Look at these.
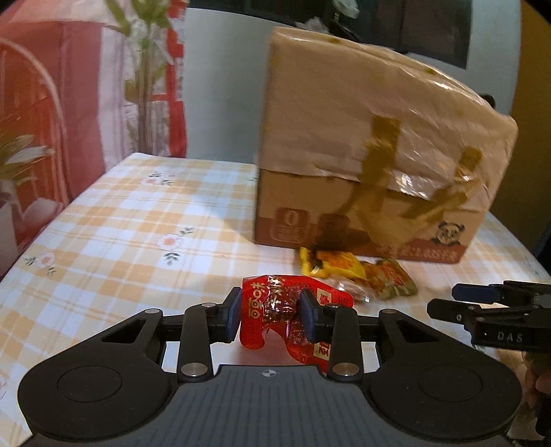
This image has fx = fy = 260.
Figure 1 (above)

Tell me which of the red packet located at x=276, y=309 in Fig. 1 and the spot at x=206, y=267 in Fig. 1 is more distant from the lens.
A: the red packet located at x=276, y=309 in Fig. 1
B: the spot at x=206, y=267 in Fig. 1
B: the spot at x=206, y=267 in Fig. 1

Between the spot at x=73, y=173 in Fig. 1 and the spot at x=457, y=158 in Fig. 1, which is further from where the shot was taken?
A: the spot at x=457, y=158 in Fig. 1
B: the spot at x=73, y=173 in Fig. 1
B: the spot at x=73, y=173 in Fig. 1

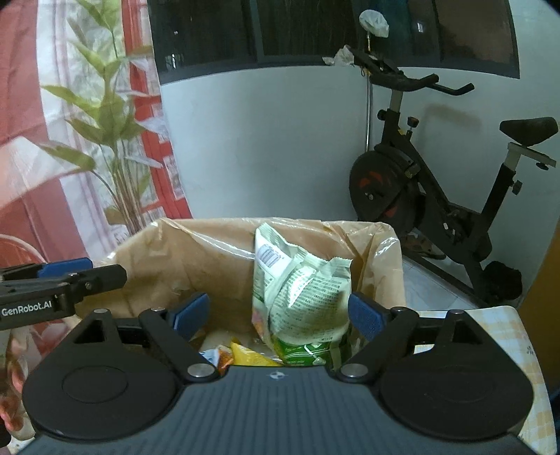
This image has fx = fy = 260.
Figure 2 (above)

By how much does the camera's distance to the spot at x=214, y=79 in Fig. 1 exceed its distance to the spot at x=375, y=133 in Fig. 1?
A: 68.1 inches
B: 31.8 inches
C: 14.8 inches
B: 31.8 inches

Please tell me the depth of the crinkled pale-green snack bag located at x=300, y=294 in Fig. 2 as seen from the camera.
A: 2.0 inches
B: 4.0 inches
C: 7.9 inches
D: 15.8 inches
C: 7.9 inches

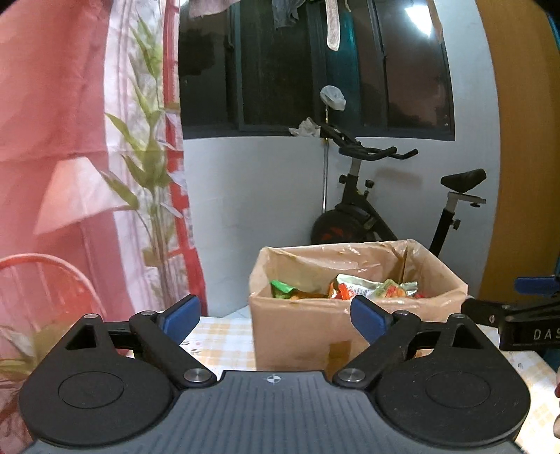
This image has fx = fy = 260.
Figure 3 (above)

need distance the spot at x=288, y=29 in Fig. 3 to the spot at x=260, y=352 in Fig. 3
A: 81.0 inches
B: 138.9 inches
A: 81.0 inches

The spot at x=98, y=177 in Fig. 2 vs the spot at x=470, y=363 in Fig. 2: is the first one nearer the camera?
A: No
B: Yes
A: No

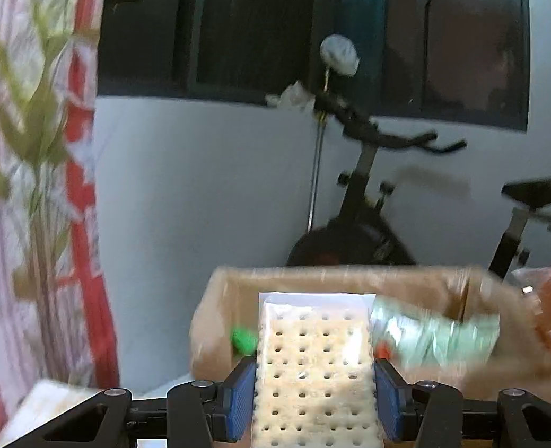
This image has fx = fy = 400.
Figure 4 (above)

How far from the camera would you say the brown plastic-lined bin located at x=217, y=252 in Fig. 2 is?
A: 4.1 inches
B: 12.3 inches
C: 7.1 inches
B: 12.3 inches

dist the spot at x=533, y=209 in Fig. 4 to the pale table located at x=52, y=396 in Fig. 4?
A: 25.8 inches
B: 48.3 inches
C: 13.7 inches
B: 48.3 inches

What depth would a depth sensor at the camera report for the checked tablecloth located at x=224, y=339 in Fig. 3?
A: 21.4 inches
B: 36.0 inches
A: 21.4 inches

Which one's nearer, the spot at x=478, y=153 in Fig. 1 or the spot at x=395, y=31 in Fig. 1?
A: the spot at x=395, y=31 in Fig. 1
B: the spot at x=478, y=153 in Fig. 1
B: the spot at x=478, y=153 in Fig. 1

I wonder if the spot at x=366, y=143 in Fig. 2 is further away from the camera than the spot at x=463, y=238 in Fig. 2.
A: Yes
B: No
A: Yes

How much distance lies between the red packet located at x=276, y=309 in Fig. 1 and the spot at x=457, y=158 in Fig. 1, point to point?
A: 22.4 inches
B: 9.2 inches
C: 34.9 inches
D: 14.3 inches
B: 9.2 inches

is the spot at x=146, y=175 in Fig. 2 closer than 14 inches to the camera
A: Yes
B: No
B: No

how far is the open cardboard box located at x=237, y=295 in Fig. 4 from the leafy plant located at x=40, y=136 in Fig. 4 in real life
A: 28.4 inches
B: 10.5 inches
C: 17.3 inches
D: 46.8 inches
C: 17.3 inches

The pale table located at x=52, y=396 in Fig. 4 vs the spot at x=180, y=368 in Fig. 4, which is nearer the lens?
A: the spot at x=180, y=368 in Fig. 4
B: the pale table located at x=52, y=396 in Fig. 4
B: the pale table located at x=52, y=396 in Fig. 4

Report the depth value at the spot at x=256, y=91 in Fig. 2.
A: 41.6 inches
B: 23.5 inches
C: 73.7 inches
A: 41.6 inches

